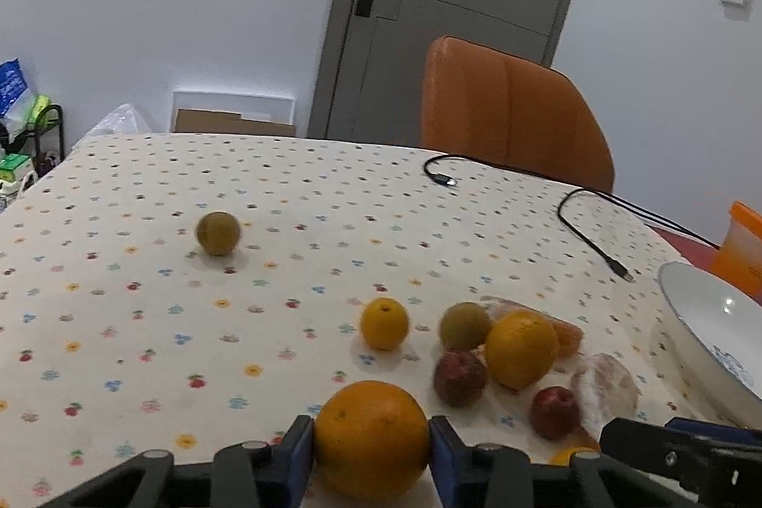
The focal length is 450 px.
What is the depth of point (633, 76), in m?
1.08
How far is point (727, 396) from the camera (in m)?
0.22
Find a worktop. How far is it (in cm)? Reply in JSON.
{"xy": [137, 303], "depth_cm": 20.9}
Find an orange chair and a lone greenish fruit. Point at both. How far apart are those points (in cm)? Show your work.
Orange chair: at (512, 109), depth ≈ 68.0 cm
Lone greenish fruit: at (218, 232), depth ≈ 24.7 cm
Gap across the image ≈ 44.5 cm
Depth gap = 68.0 - 24.7 = 43.3 cm
Distance = sqrt(gap across the image^2 + depth gap^2) = sqrt(44.5^2 + 43.3^2) = 62.1 cm
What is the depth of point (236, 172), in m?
0.36
